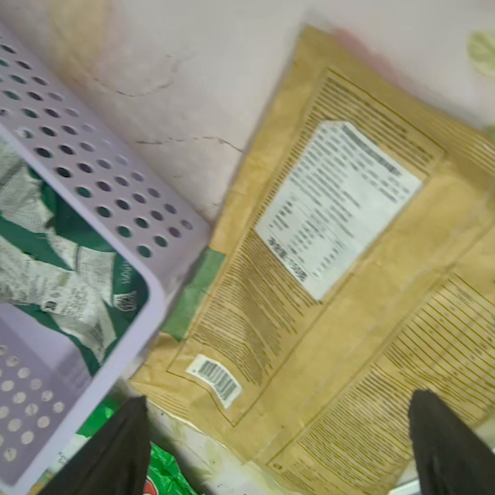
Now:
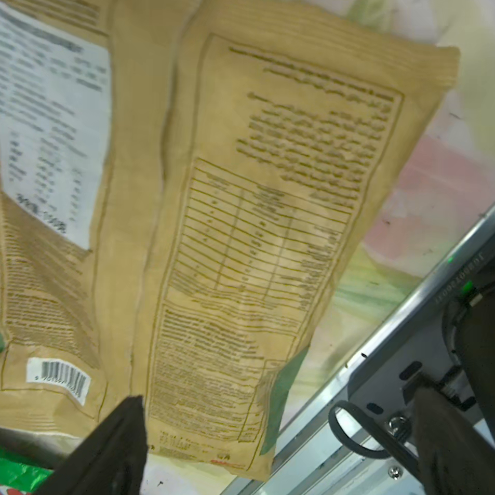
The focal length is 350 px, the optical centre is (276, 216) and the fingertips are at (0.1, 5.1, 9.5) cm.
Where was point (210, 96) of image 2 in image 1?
[492, 240]
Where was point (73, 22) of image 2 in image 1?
[406, 158]
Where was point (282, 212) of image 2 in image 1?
out of view
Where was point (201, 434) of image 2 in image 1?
[336, 474]
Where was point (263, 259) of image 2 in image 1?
[478, 364]
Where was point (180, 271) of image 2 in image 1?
[397, 347]
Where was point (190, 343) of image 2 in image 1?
[376, 402]
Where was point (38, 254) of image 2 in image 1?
[259, 283]
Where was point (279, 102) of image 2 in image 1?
out of view
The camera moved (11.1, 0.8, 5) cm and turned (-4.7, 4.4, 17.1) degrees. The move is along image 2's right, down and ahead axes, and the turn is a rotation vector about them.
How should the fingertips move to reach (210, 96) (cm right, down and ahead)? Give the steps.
In image 1: (492, 240)
Lens distortion: small
Without the rotation = (492, 240) rotated by (4.7, -4.4, -17.1) degrees = (451, 153)
Shift in x = 451 - 210 = 241 px
Pixels from centre = 451 - 276 = 175 px
Depth = (focal length × move right - pixels from centre × move ahead) / shift = (350 × 11.1 - 175 × 5) / 241 = (3885 - 875) / 241 = 3010 / 241 = 12.5 cm
Right of the camera ≈ -2.4 cm
Down from the camera ≈ -4.0 cm
Offset = (right, down, depth) - fingertips = (-2.4, -4.0, 12.5) - (0.1, 5.1, 9.5) = (-2.5, -9.1, 3.0) cm
Between the fingers? no
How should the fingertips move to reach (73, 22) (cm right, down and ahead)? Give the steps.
In image 1: (406, 158)
Lens distortion: small
Without the rotation = (406, 158) rotated by (4.7, -4.4, -17.1) degrees = (352, 98)
Shift in x = 352 - 73 = 279 px
Pixels from centre = 352 - 276 = 76 px
Depth = (focal length × move right - pixels from centre × move ahead) / shift = (350 × 11.1 - 76 × 5) / 279 = (3885 - 380) / 279 = 3505 / 279 = 12.6 cm
Right of the camera ≈ -7.4 cm
Down from the camera ≈ -6.6 cm
Offset = (right, down, depth) - fingertips = (-7.4, -6.6, 12.6) - (0.1, 5.1, 9.5) = (-7.5, -11.7, 3.1) cm
Between the fingers? no
